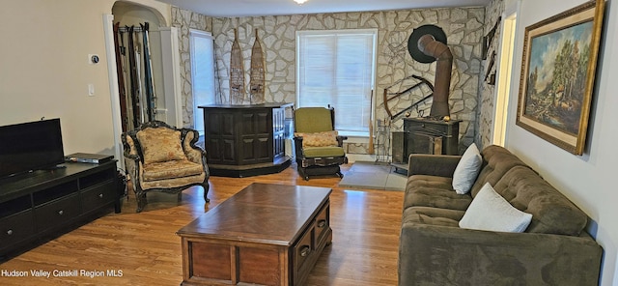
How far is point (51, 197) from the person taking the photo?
324cm

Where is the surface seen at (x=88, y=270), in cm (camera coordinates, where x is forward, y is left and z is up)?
(277, 153, -88)

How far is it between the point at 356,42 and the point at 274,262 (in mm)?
4435

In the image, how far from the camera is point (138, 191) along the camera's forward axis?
3.92m

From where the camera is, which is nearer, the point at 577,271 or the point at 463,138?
the point at 577,271

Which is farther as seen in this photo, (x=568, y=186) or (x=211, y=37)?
(x=211, y=37)

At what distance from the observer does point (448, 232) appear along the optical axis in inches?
74.8

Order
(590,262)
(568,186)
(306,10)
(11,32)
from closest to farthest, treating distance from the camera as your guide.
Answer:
(590,262)
(568,186)
(11,32)
(306,10)

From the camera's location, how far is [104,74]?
14.6 ft

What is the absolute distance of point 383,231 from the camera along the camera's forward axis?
3441 millimetres

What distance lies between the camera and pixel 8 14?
3389 millimetres

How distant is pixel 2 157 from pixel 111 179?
2.98 feet

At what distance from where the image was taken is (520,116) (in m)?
3.17

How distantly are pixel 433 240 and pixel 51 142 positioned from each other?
3.34m

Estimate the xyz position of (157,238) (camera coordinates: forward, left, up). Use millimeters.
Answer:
(3320, 1258, -792)

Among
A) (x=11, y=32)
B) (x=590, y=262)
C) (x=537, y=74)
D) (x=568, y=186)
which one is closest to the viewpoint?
(x=590, y=262)

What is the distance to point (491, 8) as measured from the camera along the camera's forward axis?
5012 mm

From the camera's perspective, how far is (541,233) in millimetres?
1854

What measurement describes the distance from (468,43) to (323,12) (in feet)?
6.94

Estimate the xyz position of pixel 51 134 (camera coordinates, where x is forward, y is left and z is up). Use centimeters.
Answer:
(355, 229, 7)

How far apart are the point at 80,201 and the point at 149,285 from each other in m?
1.40

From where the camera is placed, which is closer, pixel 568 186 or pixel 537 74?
pixel 568 186

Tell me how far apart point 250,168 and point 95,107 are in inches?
78.5
